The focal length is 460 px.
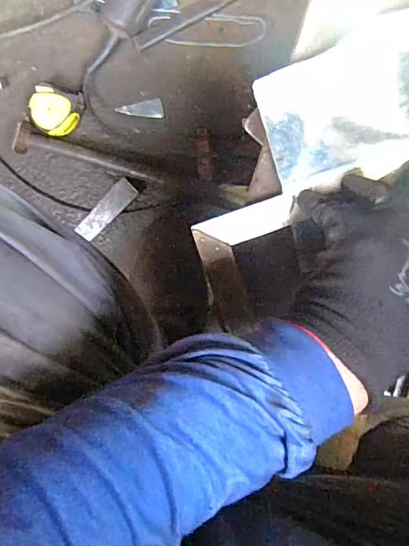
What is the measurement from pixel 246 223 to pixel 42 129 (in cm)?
40.2

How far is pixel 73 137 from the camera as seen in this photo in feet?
2.16

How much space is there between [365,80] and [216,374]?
0.880 ft

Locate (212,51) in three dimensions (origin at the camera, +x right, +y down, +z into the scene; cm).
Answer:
(1.1, -31.3, 63.5)

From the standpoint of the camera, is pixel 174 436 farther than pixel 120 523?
Yes

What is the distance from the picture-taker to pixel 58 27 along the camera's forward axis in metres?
0.64

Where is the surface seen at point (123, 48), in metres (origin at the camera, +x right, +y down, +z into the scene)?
(-0.115, -0.320, 0.637)

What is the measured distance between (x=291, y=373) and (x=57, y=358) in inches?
5.91

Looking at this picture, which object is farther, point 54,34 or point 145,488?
point 54,34

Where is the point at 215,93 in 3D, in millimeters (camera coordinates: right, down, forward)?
(15, -258, 647)

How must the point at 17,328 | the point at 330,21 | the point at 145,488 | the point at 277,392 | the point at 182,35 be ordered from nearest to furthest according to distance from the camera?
the point at 145,488 < the point at 277,392 < the point at 17,328 < the point at 330,21 < the point at 182,35

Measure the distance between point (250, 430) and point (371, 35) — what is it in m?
0.31

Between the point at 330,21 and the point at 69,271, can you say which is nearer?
the point at 69,271

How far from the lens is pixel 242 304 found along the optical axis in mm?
392

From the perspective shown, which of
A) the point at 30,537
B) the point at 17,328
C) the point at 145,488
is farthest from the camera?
the point at 17,328

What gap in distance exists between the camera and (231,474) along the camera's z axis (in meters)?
0.25

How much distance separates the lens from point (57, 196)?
0.69m

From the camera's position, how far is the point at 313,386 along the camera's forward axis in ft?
0.88

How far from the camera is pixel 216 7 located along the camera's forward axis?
0.62 metres

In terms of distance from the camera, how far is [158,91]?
0.65 meters

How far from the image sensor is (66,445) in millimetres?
230

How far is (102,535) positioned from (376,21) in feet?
1.29

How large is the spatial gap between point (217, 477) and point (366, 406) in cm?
10.5
